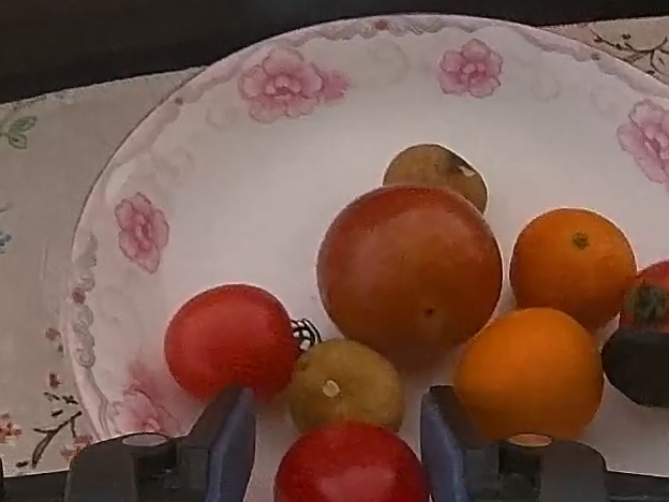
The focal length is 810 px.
<question>Listing them right to left as the camera sees them, which should I name first, the small yellow-green fruit at x=345, y=386 or the round orange citrus fruit at x=528, y=374?
[1] the small yellow-green fruit
[2] the round orange citrus fruit</question>
<answer>2</answer>
<question>To carry the big dark-red tomato at x=410, y=268 over to the round orange citrus fruit at x=528, y=374, should the arm head toward the left side of the frame?
[1] yes
[2] no</question>
<answer>2</answer>
